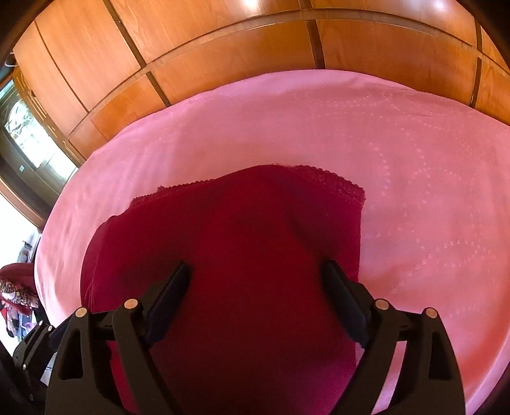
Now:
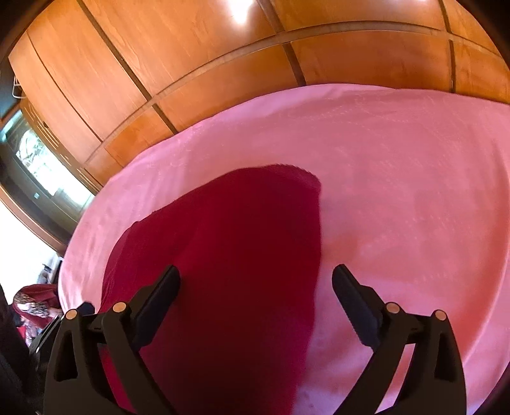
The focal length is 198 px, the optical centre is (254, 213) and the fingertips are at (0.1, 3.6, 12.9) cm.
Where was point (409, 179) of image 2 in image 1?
[444, 194]
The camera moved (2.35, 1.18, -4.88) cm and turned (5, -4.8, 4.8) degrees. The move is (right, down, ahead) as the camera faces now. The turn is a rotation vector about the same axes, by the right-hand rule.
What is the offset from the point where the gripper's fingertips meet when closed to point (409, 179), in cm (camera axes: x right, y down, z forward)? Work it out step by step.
Same point in image 1: (444, 194)
Lens distortion: too large to triangulate
Depth by eye ≈ 14.3 cm
Right of the camera ≈ 14.8 cm
Down from the camera ≈ -3.2 cm
From the fingertips = (right, down, depth) − fingertips = (14.8, -3.2, 14.3) − (0.1, 3.6, 12.9) = (14.7, -6.8, 1.4) cm
Would the fingertips close on that exact spot? no
